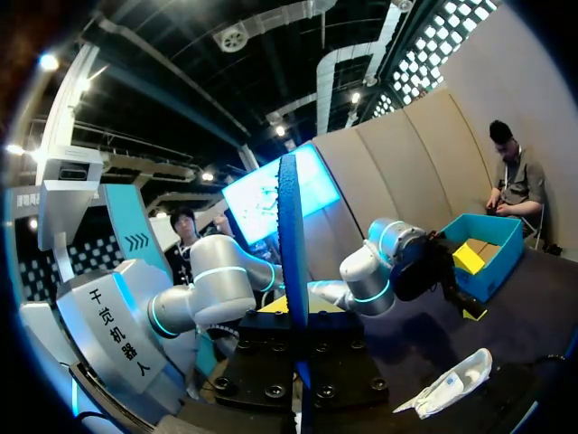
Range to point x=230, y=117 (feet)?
14.6
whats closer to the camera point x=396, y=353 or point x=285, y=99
point x=396, y=353
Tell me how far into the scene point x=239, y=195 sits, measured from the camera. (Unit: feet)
6.0
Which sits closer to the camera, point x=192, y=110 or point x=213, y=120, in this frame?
point x=192, y=110
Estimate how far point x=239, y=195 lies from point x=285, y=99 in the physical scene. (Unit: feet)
14.5
